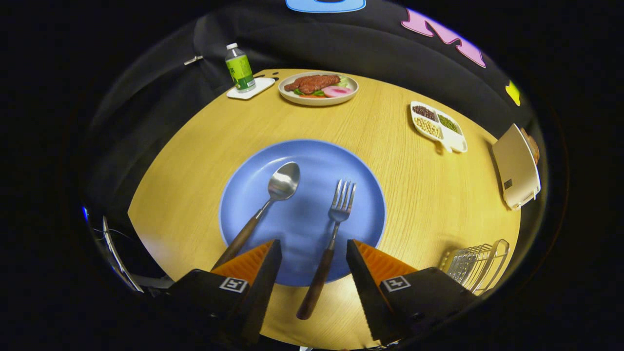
The z-distance from the camera to the point at (221,158) is 26.4 cm.
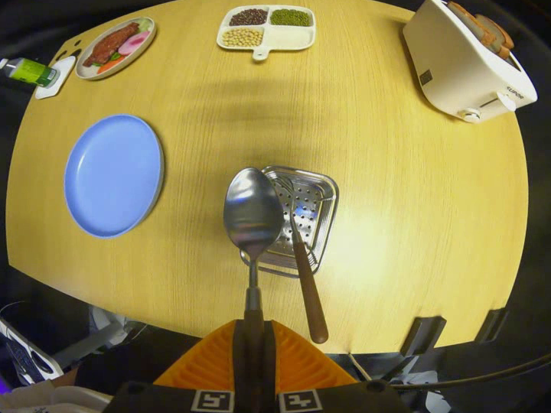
The z-distance from the camera to the blue plate near (113,173) is 33.3 cm.
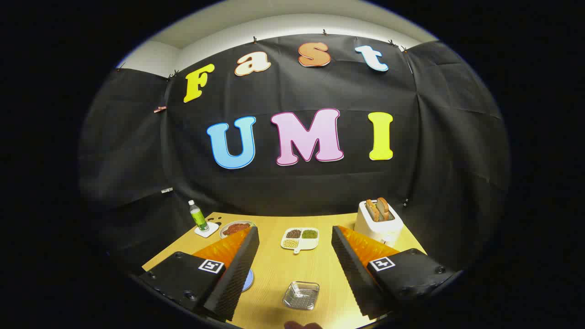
The z-distance from the camera to the point at (317,219) is 77.2 cm.
